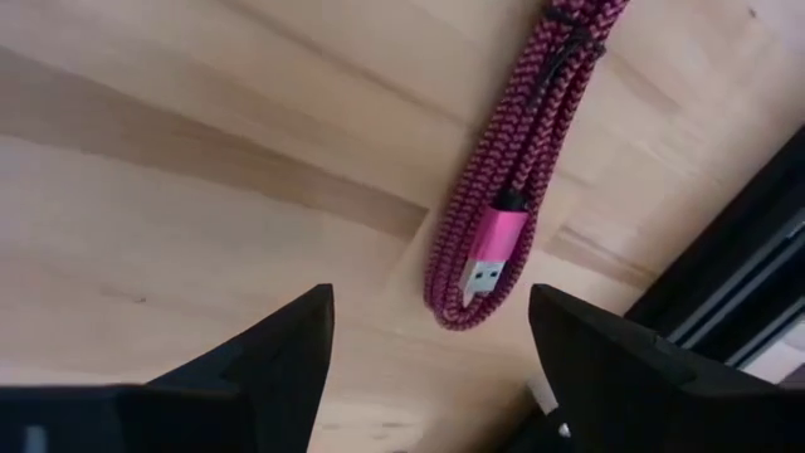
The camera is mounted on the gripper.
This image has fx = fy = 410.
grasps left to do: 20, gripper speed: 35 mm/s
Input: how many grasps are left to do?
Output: There are 20 grasps left to do.
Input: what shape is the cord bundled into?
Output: It's folded into a long, narrow loop with a rounded end.
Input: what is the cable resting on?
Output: The cable is lying on the light wooden surface.
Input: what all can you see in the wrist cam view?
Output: A bundled magenta braided USB cable, a light wood surface, black gripper fingers at the bottom edge and some dark bar-like parts on the right.
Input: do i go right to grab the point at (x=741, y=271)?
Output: yes
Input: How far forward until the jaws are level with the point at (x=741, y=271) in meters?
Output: ~0.059 m
